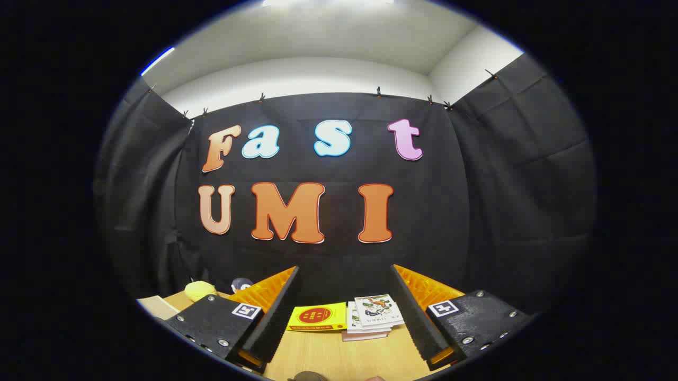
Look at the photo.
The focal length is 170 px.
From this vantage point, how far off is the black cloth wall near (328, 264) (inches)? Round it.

28

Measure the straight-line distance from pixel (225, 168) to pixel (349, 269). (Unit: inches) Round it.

35

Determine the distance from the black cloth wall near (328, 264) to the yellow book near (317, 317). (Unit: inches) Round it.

12

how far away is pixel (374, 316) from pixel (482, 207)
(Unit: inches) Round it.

31

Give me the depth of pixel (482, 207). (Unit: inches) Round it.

28

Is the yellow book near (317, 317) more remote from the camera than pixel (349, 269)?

no

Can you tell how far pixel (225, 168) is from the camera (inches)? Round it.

32

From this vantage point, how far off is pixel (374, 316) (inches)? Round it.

17

